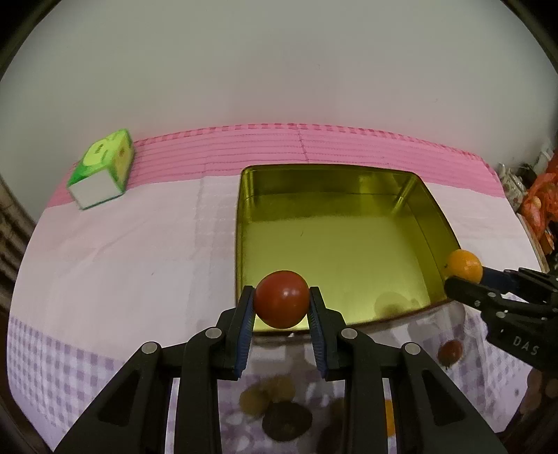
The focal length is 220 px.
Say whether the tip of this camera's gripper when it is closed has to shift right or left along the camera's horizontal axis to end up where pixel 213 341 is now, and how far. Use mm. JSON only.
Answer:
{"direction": "left", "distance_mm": 25}

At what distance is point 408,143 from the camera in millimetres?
383

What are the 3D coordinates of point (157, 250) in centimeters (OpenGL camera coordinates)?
(-14.1, -1.6, -21.8)

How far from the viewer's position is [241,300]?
0.101 m

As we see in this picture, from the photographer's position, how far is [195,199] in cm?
26.4

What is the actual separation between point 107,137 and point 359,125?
1.639ft

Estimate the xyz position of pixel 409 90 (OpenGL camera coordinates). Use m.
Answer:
(0.275, 0.310, -0.316)

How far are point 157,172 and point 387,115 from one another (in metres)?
0.467

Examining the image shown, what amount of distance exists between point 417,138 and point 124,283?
2.051 feet

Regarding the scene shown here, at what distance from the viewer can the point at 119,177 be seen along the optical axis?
25.5cm

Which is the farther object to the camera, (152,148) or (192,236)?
(152,148)

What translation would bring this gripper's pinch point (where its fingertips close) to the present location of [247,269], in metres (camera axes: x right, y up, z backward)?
(-0.033, 0.001, -0.081)

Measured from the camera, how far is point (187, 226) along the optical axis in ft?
0.784

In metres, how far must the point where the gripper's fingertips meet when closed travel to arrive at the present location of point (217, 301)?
0.089

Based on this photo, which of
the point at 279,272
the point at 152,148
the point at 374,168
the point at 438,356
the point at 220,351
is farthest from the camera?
the point at 152,148

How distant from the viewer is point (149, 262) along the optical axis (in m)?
0.209

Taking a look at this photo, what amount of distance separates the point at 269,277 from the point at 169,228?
0.597ft

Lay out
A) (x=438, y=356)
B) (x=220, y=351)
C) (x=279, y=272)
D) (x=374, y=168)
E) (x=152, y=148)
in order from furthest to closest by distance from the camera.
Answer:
(x=152, y=148), (x=374, y=168), (x=438, y=356), (x=279, y=272), (x=220, y=351)

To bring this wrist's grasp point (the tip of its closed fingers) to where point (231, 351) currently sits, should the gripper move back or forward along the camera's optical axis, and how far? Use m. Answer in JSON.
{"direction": "back", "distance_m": 0.060}

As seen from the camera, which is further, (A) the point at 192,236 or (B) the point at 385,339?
(A) the point at 192,236

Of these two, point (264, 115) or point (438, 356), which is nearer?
point (438, 356)

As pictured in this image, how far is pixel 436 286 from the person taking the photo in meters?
0.204

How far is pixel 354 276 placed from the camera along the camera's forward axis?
212 mm

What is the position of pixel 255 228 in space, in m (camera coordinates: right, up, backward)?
(-0.028, 0.008, -0.242)

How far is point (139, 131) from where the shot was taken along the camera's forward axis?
34.2 cm

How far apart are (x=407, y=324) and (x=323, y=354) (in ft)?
0.540

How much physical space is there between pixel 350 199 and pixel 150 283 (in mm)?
263
